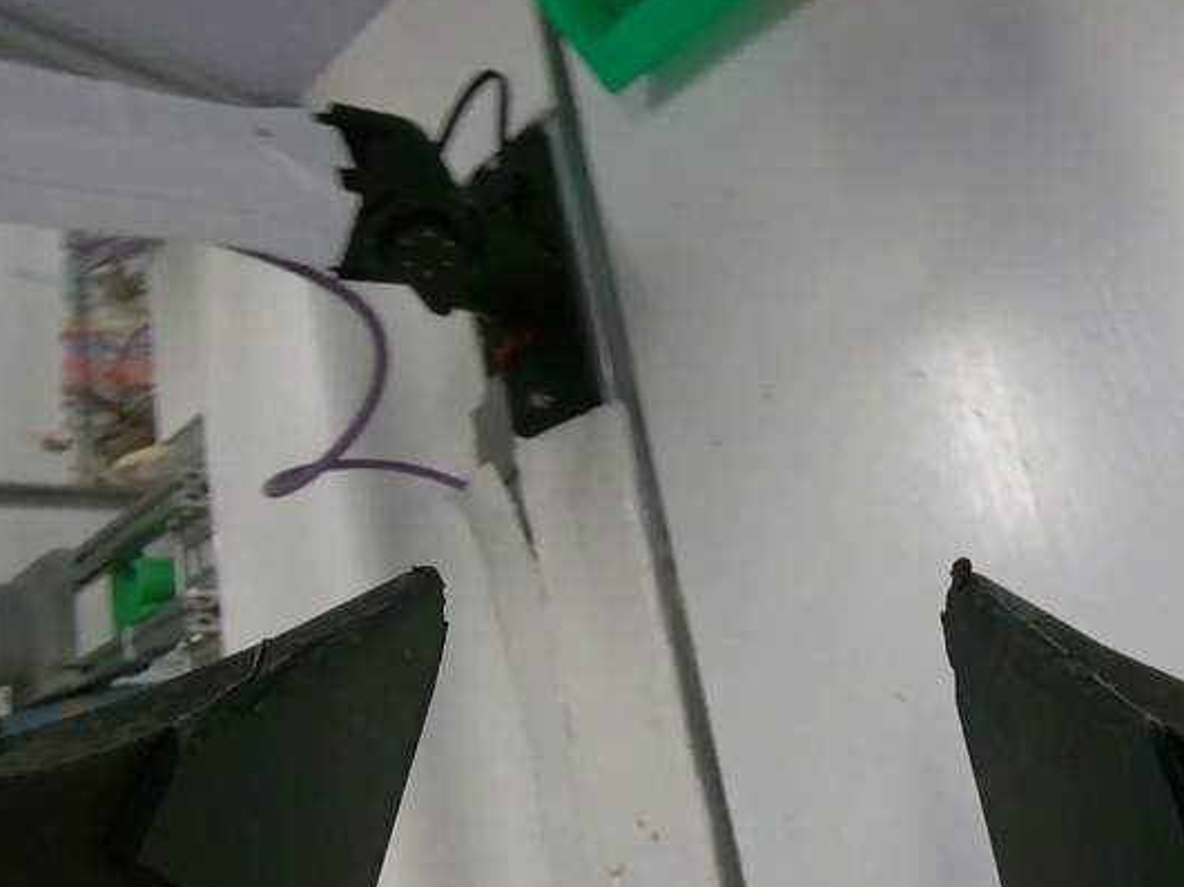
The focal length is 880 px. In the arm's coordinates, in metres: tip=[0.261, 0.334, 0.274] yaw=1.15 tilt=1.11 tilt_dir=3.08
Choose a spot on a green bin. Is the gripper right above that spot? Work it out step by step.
Green bin: at (661, 10)
Spot straight below the gripper: (1084, 591)
Gap right in the image ~ -0.189 m
Gap up in the image ~ 0.311 m
Image right, in the arm's axes = (cos(yaw), sin(yaw)) = (cos(1.15), sin(1.15)) = (0.408, 0.913)
Image up, in the arm's axes = (-sin(yaw), cos(yaw)) = (-0.913, 0.408)
Move = gap right * image right + gap up * image up = -0.189 * (0.408, 0.913) + 0.311 * (-0.913, 0.408) = (-0.361, -0.046) m
Goal = tip + move = (0.261, 0.334) + (-0.361, -0.046) = (-0.100, 0.288) m
Distance to move = sqrt((-0.361)**2 + (-0.046)**2) = 0.364 m
Lined up (within 0.02 m)? 0.364 >= 0.02, so no
